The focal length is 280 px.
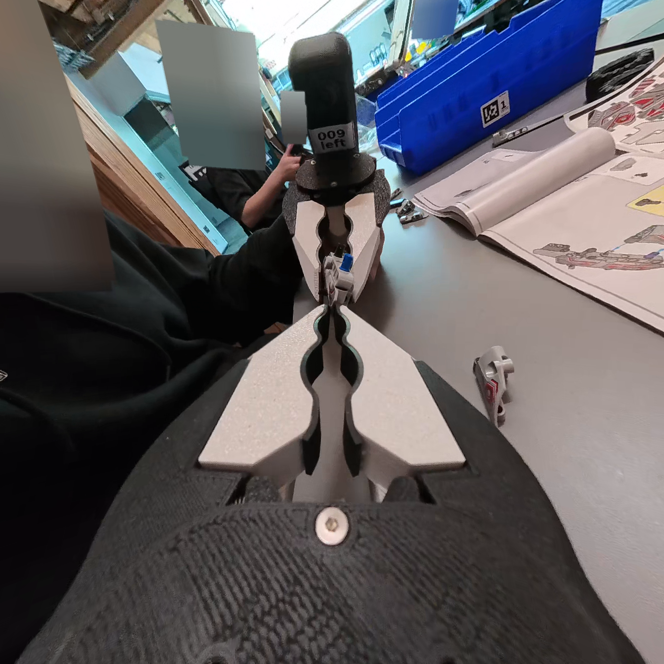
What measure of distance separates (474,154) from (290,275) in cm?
33.6

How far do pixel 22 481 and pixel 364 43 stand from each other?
621.0cm

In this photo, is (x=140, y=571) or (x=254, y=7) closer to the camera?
(x=140, y=571)

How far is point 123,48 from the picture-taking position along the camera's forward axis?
3.927 metres

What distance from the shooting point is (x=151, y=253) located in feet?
1.227

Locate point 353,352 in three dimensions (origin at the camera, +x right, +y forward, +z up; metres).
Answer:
(0.008, 0.098, -0.007)

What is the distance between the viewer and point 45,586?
0.157m

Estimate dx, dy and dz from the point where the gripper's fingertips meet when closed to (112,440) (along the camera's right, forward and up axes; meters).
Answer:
(-0.158, 0.048, -0.092)

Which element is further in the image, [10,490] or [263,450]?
[10,490]

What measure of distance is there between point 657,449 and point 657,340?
5.8 cm

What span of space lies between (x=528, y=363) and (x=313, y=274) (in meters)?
0.149

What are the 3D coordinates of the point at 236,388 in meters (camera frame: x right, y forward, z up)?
(-0.028, 0.083, -0.017)

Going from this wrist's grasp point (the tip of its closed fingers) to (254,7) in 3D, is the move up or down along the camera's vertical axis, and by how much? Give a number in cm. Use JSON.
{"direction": "up", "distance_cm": 502.9}

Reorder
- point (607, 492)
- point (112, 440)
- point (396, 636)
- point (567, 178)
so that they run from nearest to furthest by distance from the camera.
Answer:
point (396, 636)
point (607, 492)
point (112, 440)
point (567, 178)

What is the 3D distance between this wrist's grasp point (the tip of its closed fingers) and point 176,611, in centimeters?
12.7

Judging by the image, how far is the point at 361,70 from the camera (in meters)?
4.397

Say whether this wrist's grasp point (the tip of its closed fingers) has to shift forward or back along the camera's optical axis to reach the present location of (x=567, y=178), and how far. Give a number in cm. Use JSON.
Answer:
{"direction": "forward", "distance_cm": 9.9}

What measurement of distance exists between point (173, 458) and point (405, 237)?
0.348 meters

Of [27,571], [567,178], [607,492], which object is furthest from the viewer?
[567,178]

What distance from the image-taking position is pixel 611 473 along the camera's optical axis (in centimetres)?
11.3

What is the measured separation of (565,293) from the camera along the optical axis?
18.1cm

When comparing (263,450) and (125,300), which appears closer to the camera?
(263,450)

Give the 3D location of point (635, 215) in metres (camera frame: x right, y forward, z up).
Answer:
(0.210, 0.193, 0.081)

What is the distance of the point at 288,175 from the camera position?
0.841m

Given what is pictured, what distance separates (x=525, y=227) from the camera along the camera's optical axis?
237 mm

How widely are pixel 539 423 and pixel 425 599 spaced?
5.18 inches

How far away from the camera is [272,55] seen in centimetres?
465.8
